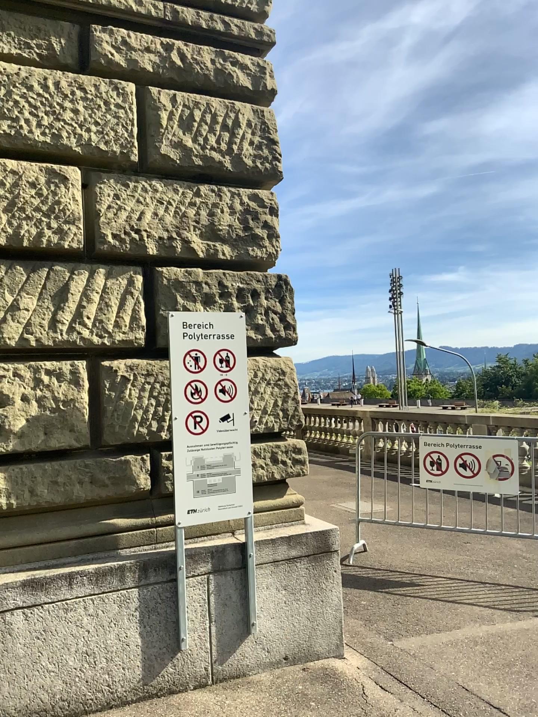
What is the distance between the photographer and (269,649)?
323 cm

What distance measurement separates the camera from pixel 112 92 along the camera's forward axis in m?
3.23

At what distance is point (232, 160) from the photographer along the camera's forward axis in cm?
350

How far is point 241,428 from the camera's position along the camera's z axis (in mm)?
3186

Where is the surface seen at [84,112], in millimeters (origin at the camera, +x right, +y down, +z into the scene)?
(-974, -1266, 3172)

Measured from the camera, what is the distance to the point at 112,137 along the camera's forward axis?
323 centimetres

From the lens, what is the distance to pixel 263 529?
338 centimetres

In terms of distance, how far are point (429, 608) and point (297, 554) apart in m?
1.36

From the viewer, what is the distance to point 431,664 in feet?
10.9

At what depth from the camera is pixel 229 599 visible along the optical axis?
3.13 m

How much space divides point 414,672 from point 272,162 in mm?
2989

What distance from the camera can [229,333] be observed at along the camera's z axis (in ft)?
10.5

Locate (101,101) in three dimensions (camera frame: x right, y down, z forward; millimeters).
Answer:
(-895, -1340, 3207)

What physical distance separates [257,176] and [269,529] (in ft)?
6.77

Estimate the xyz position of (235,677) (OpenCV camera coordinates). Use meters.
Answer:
(-0.17, 1.73, 3.16)
